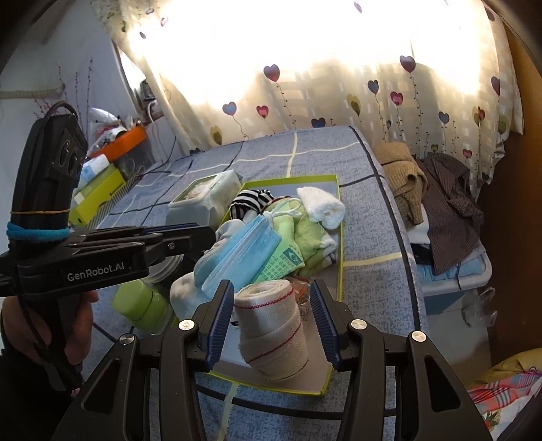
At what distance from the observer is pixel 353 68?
44.3 cm

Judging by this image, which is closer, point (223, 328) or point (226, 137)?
point (223, 328)

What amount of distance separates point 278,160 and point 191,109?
1.433ft

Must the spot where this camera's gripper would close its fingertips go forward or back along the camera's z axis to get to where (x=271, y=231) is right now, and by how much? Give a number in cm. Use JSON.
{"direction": "forward", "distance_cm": 6.0}

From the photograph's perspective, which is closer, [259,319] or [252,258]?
[259,319]

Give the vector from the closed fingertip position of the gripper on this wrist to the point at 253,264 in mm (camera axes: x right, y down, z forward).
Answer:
(-16, -8, 45)

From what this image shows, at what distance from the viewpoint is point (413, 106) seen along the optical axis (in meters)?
0.495

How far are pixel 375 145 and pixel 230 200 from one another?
0.550 m

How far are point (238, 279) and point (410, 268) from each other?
173mm

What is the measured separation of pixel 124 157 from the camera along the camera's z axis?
71.5cm

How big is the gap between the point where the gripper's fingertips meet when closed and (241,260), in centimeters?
5.1

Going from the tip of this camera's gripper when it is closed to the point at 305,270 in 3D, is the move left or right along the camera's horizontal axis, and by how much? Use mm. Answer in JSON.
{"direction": "right", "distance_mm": 33}

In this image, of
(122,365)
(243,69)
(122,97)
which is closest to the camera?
(122,365)

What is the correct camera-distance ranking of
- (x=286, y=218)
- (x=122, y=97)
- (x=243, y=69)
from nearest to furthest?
(x=286, y=218) < (x=243, y=69) < (x=122, y=97)

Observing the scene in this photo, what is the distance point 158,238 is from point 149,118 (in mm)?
905

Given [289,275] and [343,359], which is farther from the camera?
[289,275]

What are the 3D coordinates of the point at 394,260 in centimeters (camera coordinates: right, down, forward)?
(13.2, 3.2, 19.3)

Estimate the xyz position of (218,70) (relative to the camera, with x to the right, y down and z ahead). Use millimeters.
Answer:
(-173, -536, 532)

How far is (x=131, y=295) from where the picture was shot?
0.611 ft

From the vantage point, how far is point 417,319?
0.469 ft

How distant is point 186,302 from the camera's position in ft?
0.566

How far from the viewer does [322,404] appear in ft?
0.399

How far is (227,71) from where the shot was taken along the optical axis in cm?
53.6

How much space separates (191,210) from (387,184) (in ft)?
0.962

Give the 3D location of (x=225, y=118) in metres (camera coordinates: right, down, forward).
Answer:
(-0.148, -0.371, 0.606)

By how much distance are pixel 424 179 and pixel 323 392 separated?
1.744 feet

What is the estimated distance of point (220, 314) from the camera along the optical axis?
0.286 feet
